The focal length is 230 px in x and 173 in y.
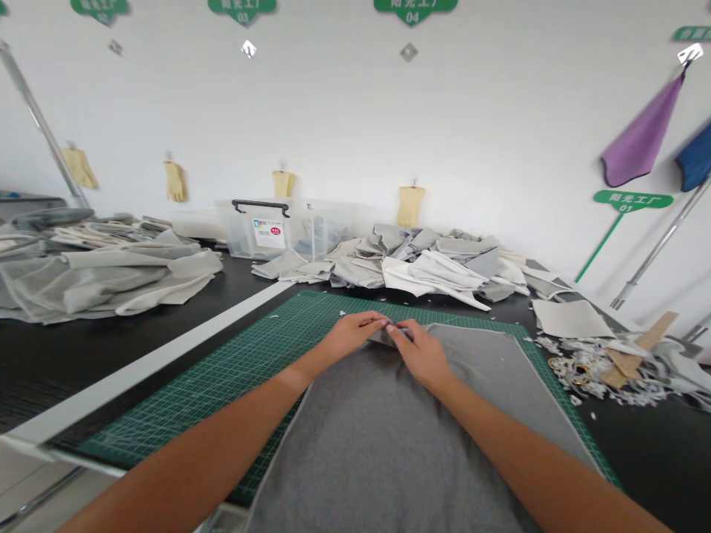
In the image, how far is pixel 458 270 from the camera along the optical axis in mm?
702

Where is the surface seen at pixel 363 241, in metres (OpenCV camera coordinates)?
(0.043, -0.145, 0.973)

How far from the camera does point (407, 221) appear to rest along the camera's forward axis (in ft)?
4.042

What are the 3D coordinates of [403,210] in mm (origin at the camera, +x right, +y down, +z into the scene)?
(271, -413, 1217)

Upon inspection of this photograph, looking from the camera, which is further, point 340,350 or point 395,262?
point 395,262

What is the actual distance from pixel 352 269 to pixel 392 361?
39.0 centimetres

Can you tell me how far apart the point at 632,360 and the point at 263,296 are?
886 millimetres

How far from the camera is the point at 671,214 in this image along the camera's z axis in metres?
0.837

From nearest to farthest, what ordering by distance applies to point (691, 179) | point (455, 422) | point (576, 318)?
point (455, 422) < point (576, 318) < point (691, 179)

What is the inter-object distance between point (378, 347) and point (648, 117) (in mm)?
1460

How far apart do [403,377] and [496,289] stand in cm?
48.3

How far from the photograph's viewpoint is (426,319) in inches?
21.60

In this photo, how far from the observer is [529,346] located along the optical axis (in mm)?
451

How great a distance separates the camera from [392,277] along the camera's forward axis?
2.273 ft

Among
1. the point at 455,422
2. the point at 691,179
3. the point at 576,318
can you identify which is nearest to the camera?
the point at 455,422

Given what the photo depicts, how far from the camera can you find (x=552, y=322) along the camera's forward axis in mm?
524

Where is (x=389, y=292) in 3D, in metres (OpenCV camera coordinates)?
(0.117, 0.113, 0.732)

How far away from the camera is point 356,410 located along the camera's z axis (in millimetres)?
331

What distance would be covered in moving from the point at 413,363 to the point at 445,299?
1.294 ft

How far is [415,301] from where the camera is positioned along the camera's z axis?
68.4cm

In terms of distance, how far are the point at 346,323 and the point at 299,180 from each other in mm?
1247

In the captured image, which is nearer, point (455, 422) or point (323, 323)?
point (455, 422)

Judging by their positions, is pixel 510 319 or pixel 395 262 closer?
pixel 510 319
